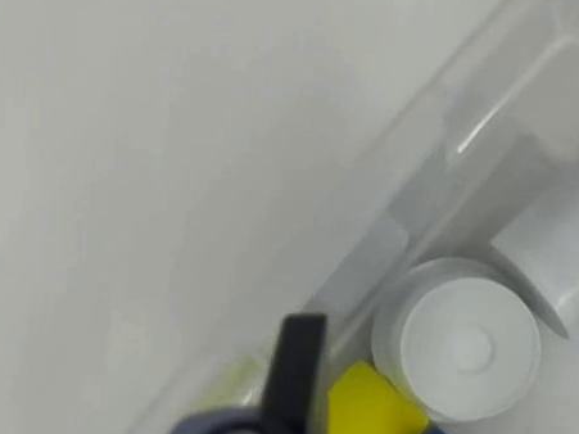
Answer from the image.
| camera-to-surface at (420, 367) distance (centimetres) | 24.8 |
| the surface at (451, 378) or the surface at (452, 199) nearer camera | surface at (451, 378) |
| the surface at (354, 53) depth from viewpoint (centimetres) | 31.0 |
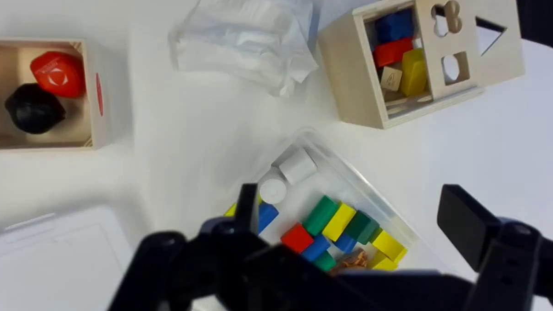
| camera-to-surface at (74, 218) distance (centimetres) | 43.6 |
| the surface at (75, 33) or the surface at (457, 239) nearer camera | surface at (457, 239) |
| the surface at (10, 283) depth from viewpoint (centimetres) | 43.2 |
